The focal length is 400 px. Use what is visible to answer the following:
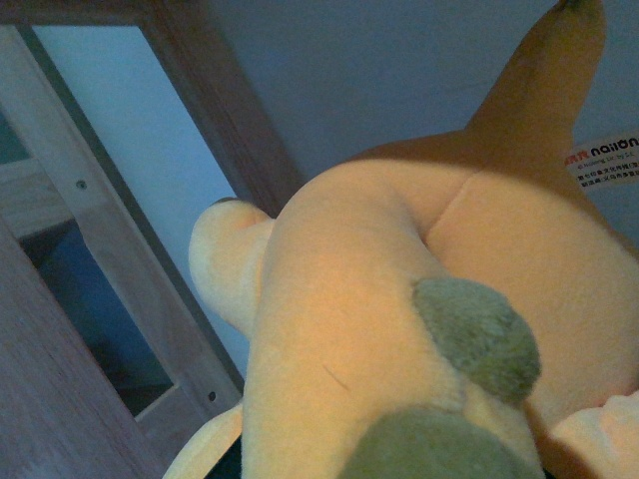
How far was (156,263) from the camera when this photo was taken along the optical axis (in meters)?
0.543

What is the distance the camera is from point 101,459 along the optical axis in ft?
0.652

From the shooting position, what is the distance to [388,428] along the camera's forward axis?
6.8 centimetres

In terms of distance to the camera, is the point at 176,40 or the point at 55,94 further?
the point at 55,94

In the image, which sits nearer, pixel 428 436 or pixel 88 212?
pixel 428 436

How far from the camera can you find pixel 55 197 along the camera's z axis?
485 millimetres

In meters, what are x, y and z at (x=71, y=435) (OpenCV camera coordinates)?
(-0.121, 0.094, 0.192)

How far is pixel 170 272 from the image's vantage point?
55.6cm

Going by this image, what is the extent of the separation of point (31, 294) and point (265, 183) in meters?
0.189

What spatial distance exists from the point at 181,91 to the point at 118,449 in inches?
9.79

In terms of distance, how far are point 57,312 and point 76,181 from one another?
37.5 centimetres

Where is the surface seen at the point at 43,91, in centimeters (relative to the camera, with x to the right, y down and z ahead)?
(-35.7, -19.8, 50.8)

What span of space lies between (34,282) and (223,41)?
0.242m

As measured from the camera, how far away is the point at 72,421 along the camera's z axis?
19.4 cm

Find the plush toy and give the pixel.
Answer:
(399, 330)

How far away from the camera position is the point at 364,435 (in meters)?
0.068

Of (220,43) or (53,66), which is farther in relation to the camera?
(53,66)

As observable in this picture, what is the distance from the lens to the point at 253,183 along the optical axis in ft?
1.087
